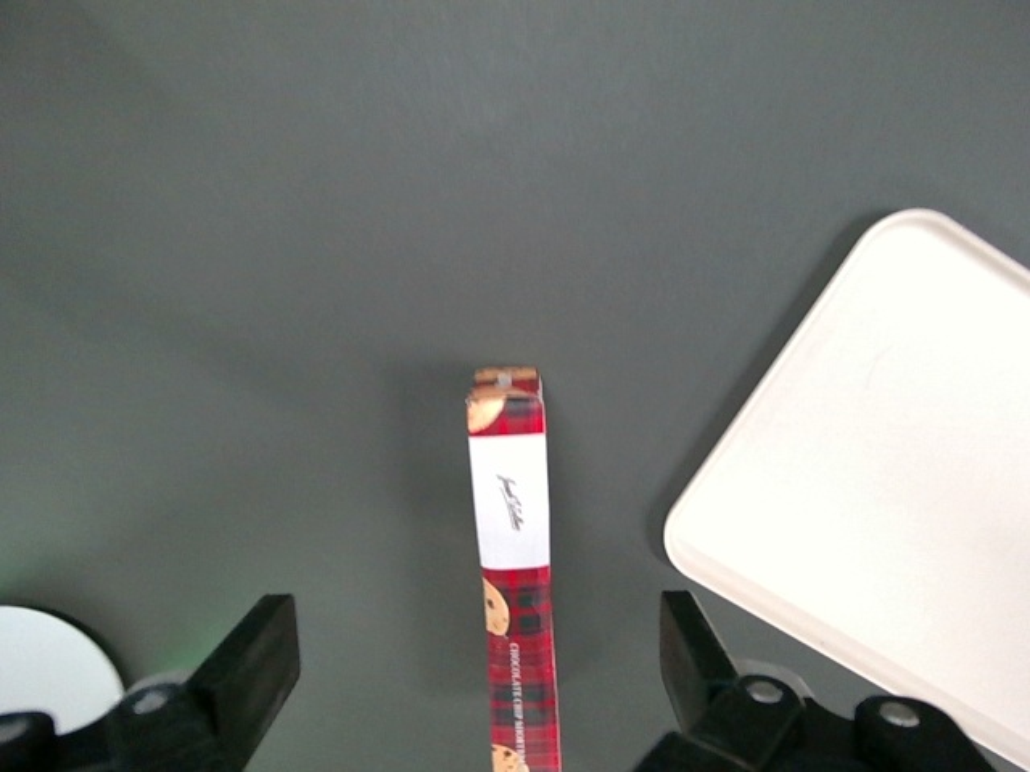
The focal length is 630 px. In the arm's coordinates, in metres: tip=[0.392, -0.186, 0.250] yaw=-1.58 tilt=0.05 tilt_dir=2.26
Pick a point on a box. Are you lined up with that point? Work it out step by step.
Box: at (506, 398)
Going straight down, the gripper lands at: (506, 435)
Error right in the image ≈ 0.000 m
Error up in the image ≈ 0.018 m
Image right, in the arm's axes = (cos(yaw), sin(yaw)) = (cos(-1.58), sin(-1.58)) = (-0.009, -1.000)
Image up, in the arm's axes = (-sin(yaw), cos(yaw)) = (1.000, -0.009)
Move = error right * image right + error up * image up = 0.000 * (-0.009, -1.000) + 0.018 * (1.000, -0.009) = (0.018, 0.000) m
New position = tip + move = (0.392, -0.186) + (0.018, 0.000) = (0.410, -0.186) m
Length of the move = sqrt(0.018^2 + 0.000^2) = 0.018 m
Lined up (within 0.02 m)? 0.018 < 0.02, so yes
